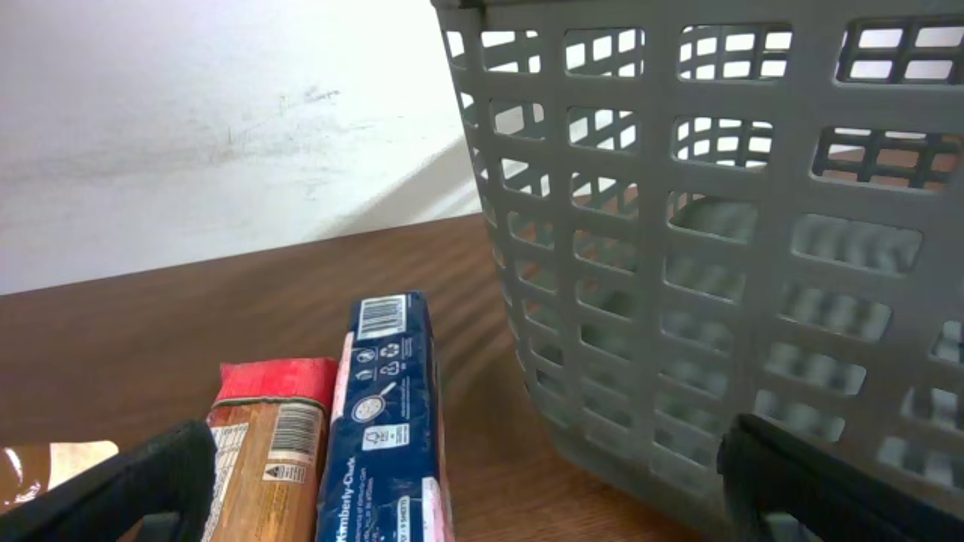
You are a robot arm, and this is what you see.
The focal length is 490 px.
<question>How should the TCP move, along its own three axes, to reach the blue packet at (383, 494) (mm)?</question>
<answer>left 42; down 101; forward 72</answer>
